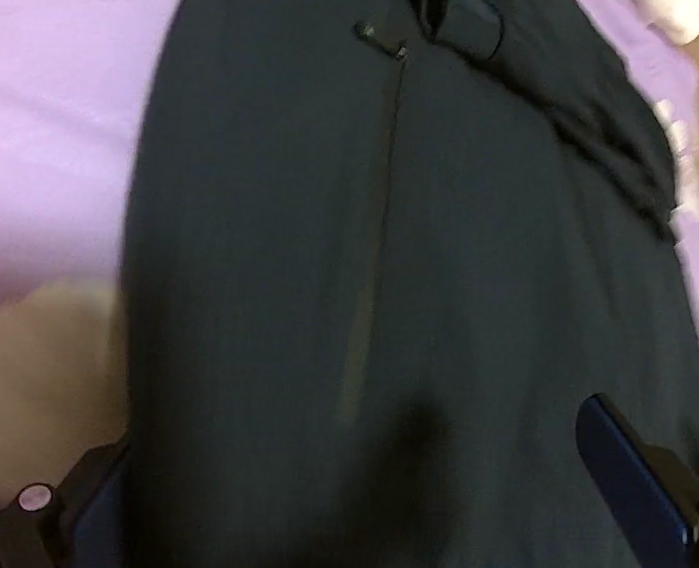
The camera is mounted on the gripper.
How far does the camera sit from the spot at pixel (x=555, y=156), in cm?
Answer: I'd say 28.3 cm.
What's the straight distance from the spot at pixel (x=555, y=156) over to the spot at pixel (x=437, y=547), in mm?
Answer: Just about 246 mm.
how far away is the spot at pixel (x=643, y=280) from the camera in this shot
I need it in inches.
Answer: I'd say 12.7 in.
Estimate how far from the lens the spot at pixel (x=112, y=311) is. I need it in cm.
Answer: Maybe 11.5 cm.
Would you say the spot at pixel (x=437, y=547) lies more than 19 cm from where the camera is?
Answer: No.
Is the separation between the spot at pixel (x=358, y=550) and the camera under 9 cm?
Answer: No.
